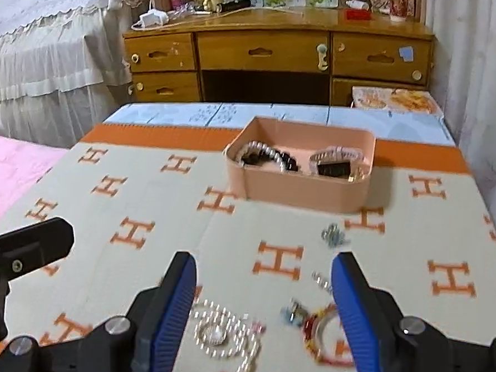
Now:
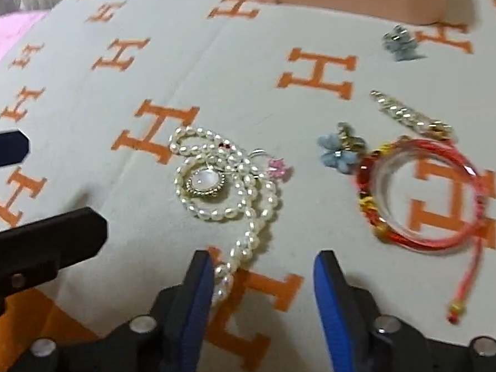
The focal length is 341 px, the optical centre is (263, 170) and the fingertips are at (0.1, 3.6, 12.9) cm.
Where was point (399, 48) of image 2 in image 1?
[332, 238]
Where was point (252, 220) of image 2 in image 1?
[245, 357]
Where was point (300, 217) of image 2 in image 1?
[272, 354]
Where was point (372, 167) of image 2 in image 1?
[312, 323]
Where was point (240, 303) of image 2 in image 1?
out of view
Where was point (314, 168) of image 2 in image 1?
[278, 326]
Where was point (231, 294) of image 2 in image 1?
out of view
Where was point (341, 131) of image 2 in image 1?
[293, 304]
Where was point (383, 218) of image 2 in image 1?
[320, 351]
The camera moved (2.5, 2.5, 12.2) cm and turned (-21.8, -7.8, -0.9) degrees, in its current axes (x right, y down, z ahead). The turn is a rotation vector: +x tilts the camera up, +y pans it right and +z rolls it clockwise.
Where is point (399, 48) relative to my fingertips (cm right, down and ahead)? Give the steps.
Same point in image 1: (332, 238)
Lens distortion: too large to triangulate
Depth ~ 20.3 cm
Right of the camera ~ 9.0 cm
Down from the camera ~ -8.1 cm
Offset = (right, down, depth) - fingertips = (9.0, -8.1, 20.3) - (0.1, 3.6, 12.9) = (8.9, -11.7, 7.4) cm
Between the fingers? no
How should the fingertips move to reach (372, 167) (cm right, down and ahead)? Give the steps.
Same point in image 1: (312, 323)
Lens distortion: too large to triangulate
Depth ~ 15.3 cm
Right of the camera = (x - centre x) * depth / focal length = (372 - 263) * 15.3 / 341 = 4.9 cm
Down from the camera = (y - centre y) * depth / focal length = (167 - 170) * 15.3 / 341 = -0.1 cm
Offset = (right, down, depth) - fingertips = (4.9, -0.1, 15.3) - (0.1, 3.6, 12.9) = (4.8, -3.7, 2.4) cm
Between the fingers? no
